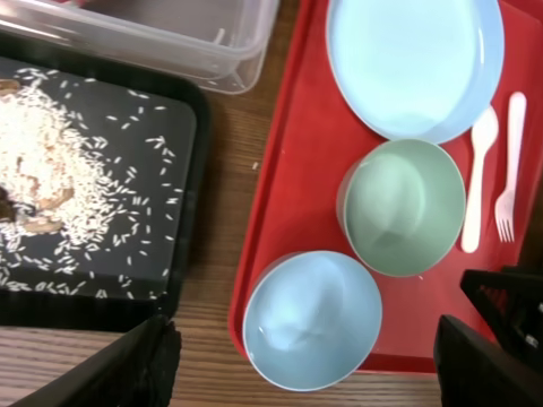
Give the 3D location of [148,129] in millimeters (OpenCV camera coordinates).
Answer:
(-94, -57, 294)

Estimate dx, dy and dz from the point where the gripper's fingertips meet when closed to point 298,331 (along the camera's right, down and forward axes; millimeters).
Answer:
(17, 86, 247)

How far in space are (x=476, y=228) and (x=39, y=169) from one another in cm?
39.5

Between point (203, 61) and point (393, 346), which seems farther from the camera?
point (393, 346)

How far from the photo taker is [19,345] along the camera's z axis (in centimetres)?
29.6

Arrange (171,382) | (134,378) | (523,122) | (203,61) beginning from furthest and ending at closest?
(523,122) → (203,61) → (171,382) → (134,378)

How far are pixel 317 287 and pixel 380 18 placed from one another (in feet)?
0.83

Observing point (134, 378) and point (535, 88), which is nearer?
point (134, 378)

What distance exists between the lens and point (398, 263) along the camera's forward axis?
32.3 cm

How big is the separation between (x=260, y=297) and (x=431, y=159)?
0.20 m

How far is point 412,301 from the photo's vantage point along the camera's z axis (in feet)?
1.21

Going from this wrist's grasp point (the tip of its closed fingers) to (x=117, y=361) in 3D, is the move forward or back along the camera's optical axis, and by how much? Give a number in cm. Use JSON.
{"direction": "back", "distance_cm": 2.2}

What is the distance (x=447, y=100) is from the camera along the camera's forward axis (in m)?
0.35

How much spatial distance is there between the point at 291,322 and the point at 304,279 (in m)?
0.04

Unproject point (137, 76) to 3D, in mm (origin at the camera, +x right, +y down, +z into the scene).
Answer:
(-98, -94, 280)

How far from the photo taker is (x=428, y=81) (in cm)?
33.9

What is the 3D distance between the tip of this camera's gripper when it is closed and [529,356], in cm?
18.5

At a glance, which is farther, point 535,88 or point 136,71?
point 535,88

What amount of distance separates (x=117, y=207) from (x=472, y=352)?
27.7 cm

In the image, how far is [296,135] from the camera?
321mm

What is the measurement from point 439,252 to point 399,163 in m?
0.09

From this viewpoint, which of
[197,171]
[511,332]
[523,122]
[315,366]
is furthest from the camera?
[523,122]

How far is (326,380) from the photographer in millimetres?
314

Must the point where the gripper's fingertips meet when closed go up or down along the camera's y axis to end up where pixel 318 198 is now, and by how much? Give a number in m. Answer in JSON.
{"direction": "up", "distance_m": 0.039}

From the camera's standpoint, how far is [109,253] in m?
0.30

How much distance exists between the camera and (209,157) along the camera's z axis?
1.016 feet

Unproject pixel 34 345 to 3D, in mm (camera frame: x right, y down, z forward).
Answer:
(-181, 109, 298)
